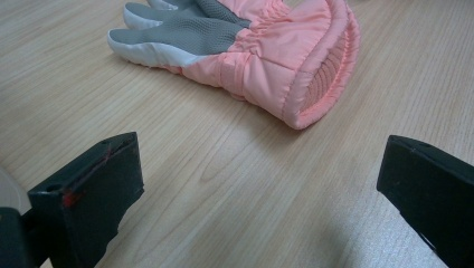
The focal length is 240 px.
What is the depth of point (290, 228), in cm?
11.7
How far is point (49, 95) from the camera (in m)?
0.198
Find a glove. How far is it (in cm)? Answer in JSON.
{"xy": [268, 51], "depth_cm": 14.0}
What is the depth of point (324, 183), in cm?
12.8
